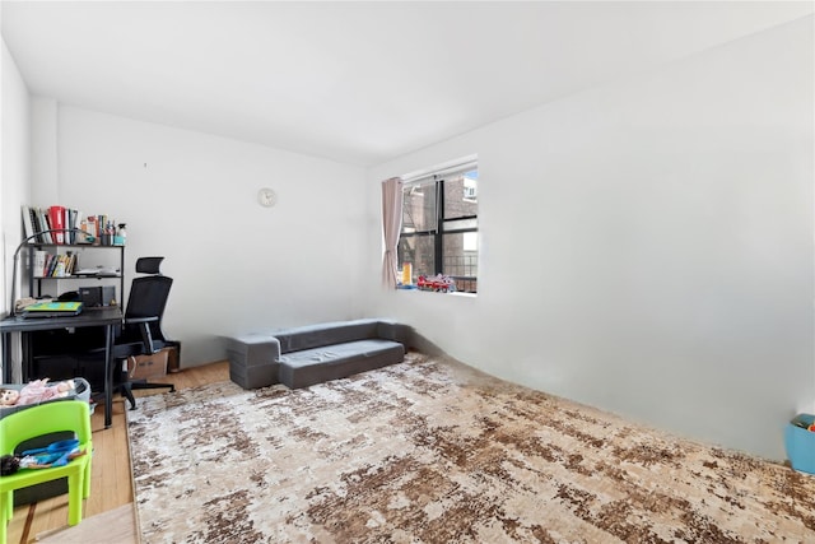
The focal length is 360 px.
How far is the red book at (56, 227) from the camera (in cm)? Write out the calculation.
Endpoints: (56, 205), (56, 243)
Actual size ≈ 31.9 cm
Size in pixels = 243 − 205 = 38 px
Distance = focal length × actual size / size in pixels = 360 × 31.9 / 38 = 302.2 cm
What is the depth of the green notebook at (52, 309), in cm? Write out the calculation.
Endpoints: (23, 310), (82, 307)
Actual size ≈ 39.9 cm
Size in pixels = √((82 − 23)² + (310 − 307)²) = 59 px
Distance = focal length × actual size / size in pixels = 360 × 39.9 / 59 = 243.5 cm
